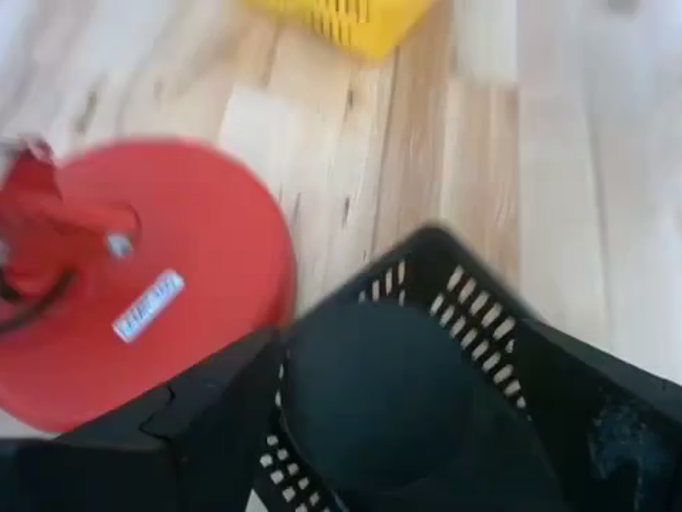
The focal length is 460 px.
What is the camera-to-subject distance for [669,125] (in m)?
0.273

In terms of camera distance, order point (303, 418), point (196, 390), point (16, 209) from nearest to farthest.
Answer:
point (196, 390) → point (303, 418) → point (16, 209)

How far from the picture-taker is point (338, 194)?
25.4 cm

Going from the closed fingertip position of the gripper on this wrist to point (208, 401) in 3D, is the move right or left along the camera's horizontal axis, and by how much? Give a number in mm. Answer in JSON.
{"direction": "left", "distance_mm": 34}

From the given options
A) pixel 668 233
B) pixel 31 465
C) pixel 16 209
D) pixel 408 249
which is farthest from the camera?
pixel 668 233

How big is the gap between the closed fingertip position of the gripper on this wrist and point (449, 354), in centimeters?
1.3

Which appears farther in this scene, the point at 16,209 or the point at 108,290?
the point at 108,290

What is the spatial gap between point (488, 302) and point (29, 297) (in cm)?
18.1

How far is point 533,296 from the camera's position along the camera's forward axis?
227 mm

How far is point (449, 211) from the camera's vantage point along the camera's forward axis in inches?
9.78

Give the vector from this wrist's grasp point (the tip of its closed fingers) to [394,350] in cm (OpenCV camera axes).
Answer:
(-0.2, 0.3, 0.4)

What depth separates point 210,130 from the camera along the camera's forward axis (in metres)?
0.274

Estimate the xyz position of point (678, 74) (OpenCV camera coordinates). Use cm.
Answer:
(22.2, -11.9, 29.0)

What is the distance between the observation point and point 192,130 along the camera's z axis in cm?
27.4

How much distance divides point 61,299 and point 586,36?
1.141ft

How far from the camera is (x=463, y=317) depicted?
194 millimetres

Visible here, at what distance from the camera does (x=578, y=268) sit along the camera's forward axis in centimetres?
23.3

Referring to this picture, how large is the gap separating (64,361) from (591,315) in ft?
0.784

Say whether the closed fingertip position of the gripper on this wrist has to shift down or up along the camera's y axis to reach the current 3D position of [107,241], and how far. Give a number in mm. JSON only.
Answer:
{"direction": "up", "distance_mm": 25}

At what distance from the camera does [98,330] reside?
0.194 metres

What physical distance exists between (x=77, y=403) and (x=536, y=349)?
0.173 metres

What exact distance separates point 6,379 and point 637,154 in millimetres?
337

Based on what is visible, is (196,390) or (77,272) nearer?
(196,390)

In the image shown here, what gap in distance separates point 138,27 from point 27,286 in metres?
0.210

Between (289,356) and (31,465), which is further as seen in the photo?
(289,356)

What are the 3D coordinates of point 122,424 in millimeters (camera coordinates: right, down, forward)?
(-29, 22, 61)

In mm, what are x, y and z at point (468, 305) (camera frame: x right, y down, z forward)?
(53, 20, 188)
